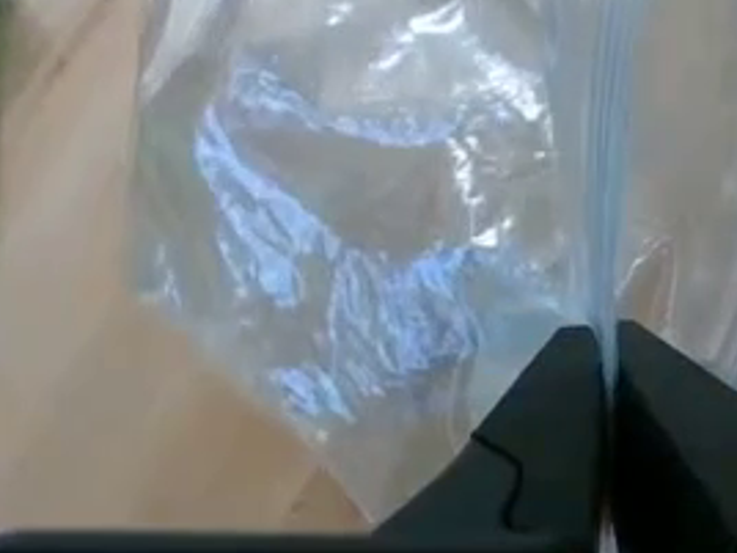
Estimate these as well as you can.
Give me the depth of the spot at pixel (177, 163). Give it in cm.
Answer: 25.8
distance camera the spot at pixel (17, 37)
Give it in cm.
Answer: 30.9
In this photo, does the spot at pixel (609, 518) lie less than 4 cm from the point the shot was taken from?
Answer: No.
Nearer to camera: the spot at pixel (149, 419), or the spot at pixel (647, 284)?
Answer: spot at pixel (647, 284)
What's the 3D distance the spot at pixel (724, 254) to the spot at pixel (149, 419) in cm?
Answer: 15.0
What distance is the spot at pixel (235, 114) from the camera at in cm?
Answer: 25.0
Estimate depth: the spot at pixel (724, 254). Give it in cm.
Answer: 18.2
